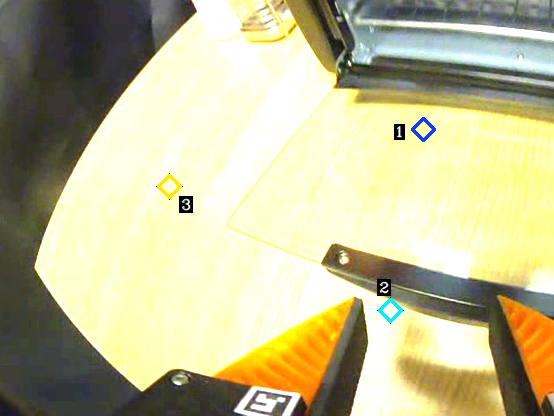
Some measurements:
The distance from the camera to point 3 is 347 mm.
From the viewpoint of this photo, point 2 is 208 mm away.
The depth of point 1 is 231 mm.
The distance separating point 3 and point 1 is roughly 238 mm.
